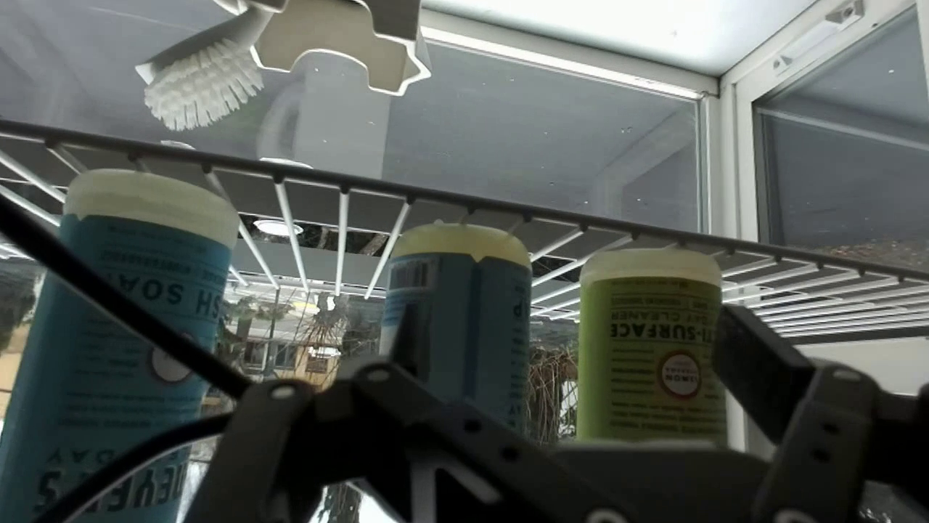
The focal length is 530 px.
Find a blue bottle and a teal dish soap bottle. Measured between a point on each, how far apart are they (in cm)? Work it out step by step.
Blue bottle: at (465, 327), depth ≈ 21.7 cm
Teal dish soap bottle: at (107, 378), depth ≈ 19.0 cm
Difference across the image ≈ 12.9 cm
Depth difference = 21.7 − 19.0 = 2.7 cm
Total distance = √(difference across the image² + depth difference²) = √(12.9² + 2.7²) = 13.2 cm
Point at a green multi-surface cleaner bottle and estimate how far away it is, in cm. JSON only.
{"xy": [649, 349], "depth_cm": 23.2}
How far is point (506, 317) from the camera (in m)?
0.224
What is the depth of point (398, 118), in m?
0.660
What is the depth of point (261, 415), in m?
0.100
